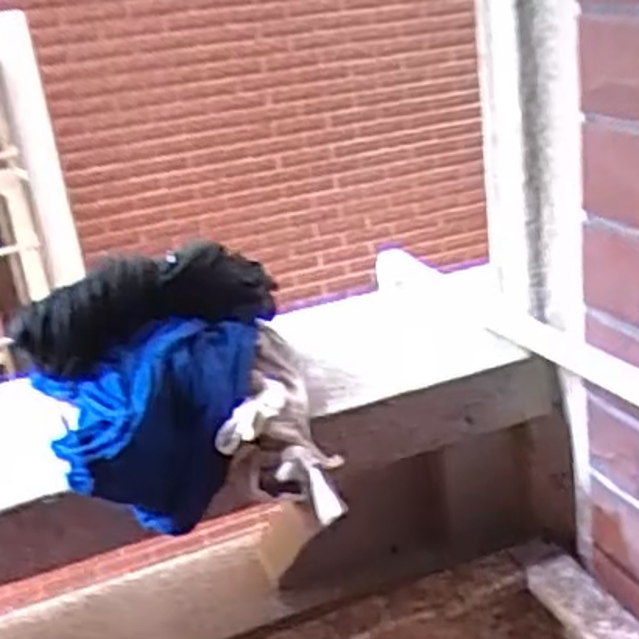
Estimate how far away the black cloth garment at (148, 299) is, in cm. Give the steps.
Edge pixels: (13, 346), (264, 267)
True size: about 17.5 cm
Size in the image = sqrt((264 - 13)^2 + (346 - 267)^2) = 263 px
Focal length: about 940 px
Depth = focal length * true size / size in the image = 940 * 17.5 / 263 = 62.5 cm
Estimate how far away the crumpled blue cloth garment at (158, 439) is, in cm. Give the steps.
Edge pixels: (30, 380), (249, 380)
True size: about 14.1 cm
Size in the image = 249 - 30 = 219 px
Depth = focal length * true size / size in the image = 940 * 14.1 / 219 = 60.5 cm
